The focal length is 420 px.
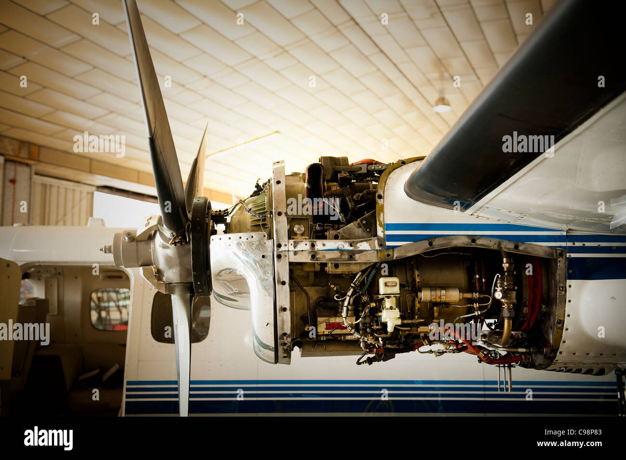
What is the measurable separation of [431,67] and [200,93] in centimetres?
374

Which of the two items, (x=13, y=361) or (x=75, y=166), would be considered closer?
(x=13, y=361)

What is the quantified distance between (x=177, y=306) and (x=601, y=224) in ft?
10.1

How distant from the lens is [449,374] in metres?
4.67

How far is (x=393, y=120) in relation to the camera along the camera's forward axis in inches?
329

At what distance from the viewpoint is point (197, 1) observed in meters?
4.80

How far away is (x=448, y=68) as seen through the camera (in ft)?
21.4

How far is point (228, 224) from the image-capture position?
342 cm

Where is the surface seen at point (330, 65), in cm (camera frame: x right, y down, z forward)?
(26, -247, 630)

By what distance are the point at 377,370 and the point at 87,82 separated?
5.86 meters

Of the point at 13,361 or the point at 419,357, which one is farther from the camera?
the point at 13,361

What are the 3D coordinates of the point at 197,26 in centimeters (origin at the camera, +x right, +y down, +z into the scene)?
(-145, -255, 526)

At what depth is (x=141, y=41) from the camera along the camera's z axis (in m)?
2.36

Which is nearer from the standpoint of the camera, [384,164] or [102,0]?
[384,164]

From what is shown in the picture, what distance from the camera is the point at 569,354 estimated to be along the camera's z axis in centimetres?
296

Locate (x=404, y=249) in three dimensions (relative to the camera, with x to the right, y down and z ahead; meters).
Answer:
(0.63, 0.14, 2.90)

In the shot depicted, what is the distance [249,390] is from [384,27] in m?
4.79

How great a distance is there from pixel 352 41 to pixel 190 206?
367 centimetres

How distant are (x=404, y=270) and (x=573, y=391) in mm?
3110

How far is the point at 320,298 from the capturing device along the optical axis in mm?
3148

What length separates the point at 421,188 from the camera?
2.72 metres
